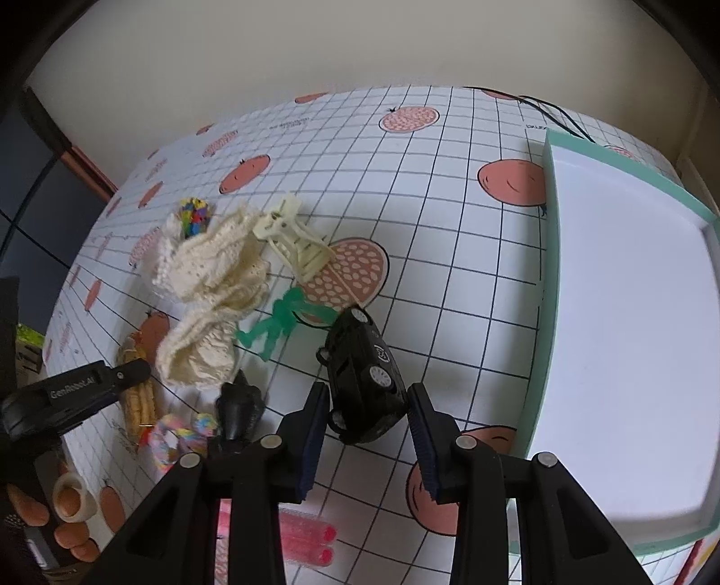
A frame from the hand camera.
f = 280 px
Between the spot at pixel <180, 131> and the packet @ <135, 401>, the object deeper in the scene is the spot at pixel <180, 131>.
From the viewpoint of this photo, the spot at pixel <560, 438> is 0.108 m away.
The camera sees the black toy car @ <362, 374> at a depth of 0.108 m.
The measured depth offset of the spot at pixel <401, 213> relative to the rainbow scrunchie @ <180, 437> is 0.054 m.
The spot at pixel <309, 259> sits 0.182 m from the camera.
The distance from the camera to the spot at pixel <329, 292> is 0.179 m.
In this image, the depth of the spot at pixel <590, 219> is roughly 0.146 m.
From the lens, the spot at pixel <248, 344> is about 0.160 m away.
